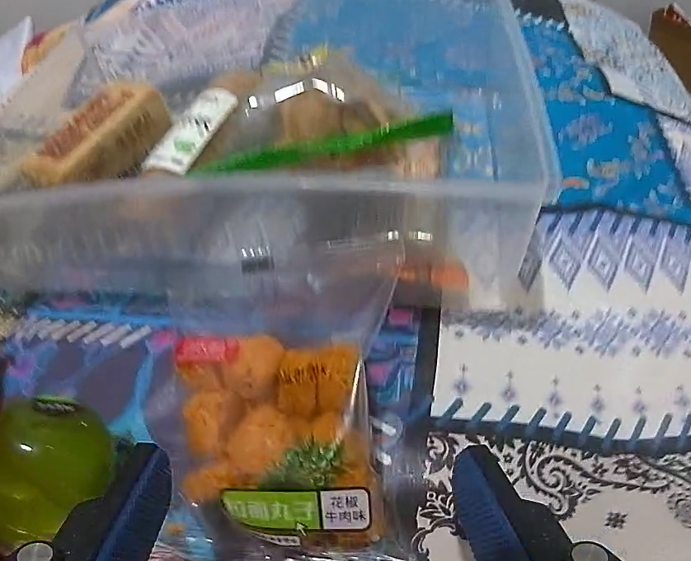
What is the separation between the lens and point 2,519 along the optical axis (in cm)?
11.2

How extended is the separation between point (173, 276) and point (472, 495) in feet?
0.487

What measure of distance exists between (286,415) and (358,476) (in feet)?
0.093

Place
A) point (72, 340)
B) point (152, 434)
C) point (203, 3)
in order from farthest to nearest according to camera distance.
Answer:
point (203, 3)
point (72, 340)
point (152, 434)

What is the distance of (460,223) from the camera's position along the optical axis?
152 millimetres

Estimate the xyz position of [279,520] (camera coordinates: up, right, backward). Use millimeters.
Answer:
(-64, -17, -125)

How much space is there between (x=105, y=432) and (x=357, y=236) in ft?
0.331

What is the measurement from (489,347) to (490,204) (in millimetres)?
61

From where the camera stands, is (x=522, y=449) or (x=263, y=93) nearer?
(x=522, y=449)

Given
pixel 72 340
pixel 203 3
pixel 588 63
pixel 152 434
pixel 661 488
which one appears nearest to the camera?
pixel 661 488

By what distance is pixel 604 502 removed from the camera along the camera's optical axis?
133 mm

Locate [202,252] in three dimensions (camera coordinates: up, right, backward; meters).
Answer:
(0.011, -0.052, -0.183)

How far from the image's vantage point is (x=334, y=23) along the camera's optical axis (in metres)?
0.331

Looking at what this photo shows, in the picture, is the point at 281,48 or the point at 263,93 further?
the point at 281,48

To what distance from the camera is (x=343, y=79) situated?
16.8 cm

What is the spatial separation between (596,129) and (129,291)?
0.850 feet

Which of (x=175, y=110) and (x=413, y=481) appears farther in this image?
(x=175, y=110)

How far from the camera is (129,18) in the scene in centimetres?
39.0

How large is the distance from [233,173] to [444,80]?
182 millimetres

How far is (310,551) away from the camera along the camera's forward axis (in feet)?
0.434

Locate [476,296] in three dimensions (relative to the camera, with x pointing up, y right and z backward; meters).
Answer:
(-0.006, 0.050, -0.190)

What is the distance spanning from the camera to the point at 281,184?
148 mm

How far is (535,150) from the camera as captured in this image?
15.0 centimetres
